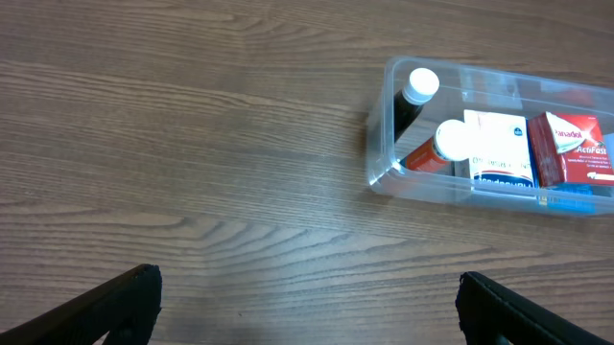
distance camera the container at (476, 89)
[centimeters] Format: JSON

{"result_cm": 35}

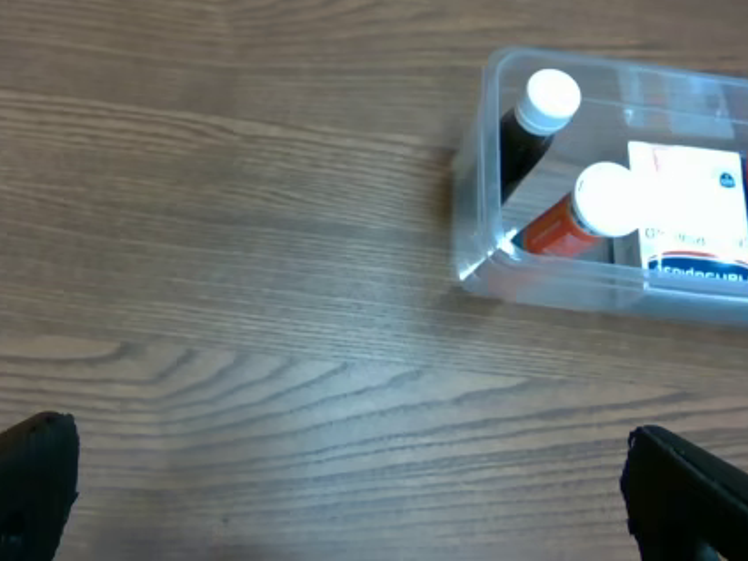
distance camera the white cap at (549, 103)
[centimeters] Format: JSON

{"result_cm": 30}

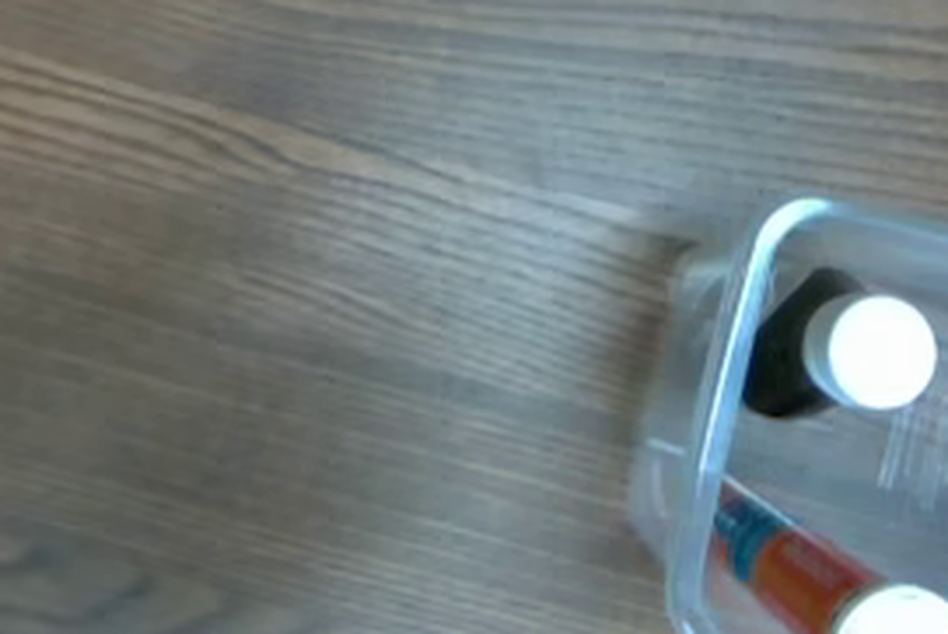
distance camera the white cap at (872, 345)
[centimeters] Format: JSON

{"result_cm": 30}

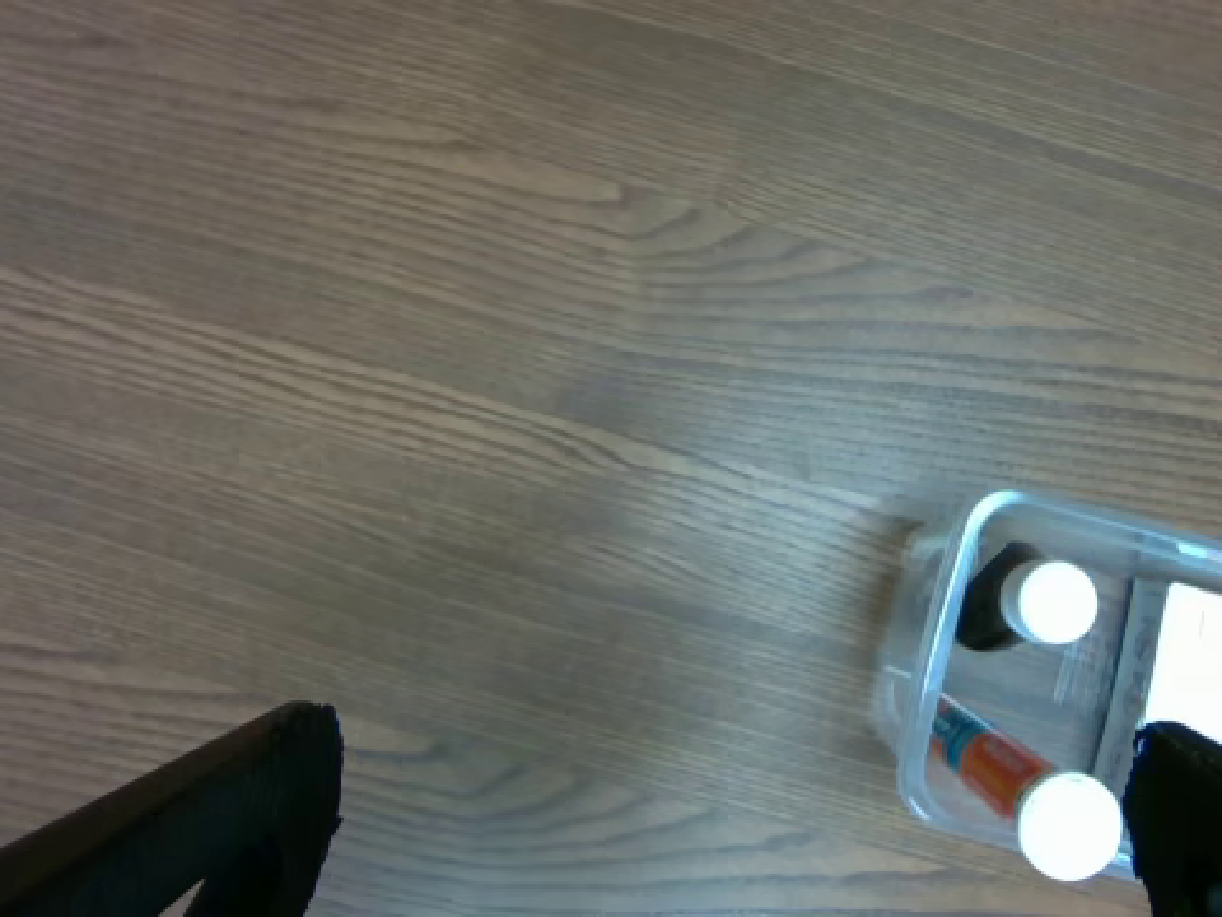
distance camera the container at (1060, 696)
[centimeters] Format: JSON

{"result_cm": 41}

